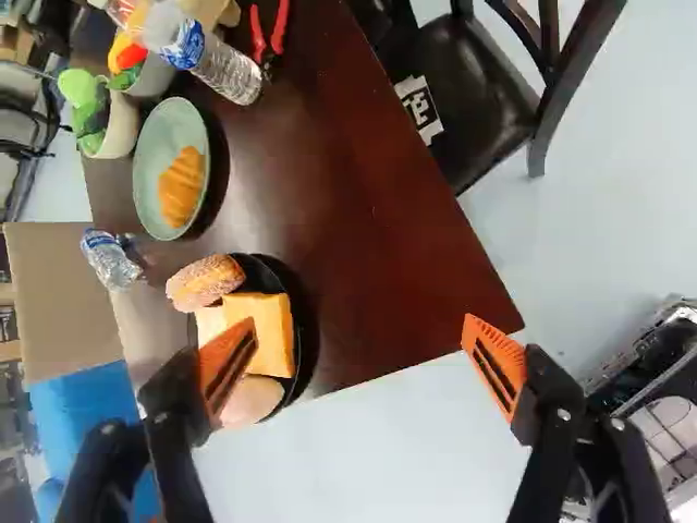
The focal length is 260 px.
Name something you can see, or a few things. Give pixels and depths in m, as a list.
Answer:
- green plate (146, 184): 0.524 m
- doughnut (204, 283): 0.358 m
- croissant (182, 187): 0.427 m

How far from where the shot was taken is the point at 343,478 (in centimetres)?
113.8

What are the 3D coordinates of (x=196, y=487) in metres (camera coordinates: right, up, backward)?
(-0.053, -0.071, -0.083)

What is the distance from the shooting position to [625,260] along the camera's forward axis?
73.4cm

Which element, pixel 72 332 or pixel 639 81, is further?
pixel 639 81

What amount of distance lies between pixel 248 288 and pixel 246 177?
17.1cm

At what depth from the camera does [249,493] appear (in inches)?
57.84

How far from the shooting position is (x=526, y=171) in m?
0.844

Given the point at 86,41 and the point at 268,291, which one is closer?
the point at 268,291

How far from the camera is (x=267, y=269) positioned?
365 millimetres

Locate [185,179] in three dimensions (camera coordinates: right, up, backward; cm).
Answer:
(-28.5, 15.1, -42.6)

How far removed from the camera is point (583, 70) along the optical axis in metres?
0.346

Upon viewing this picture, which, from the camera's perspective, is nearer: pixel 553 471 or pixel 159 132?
pixel 553 471

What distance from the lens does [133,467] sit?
104mm

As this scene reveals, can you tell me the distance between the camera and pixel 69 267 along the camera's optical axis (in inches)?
26.77

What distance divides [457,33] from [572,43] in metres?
0.321

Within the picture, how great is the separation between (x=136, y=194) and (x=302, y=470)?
4.474 ft

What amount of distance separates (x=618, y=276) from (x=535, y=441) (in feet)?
3.104
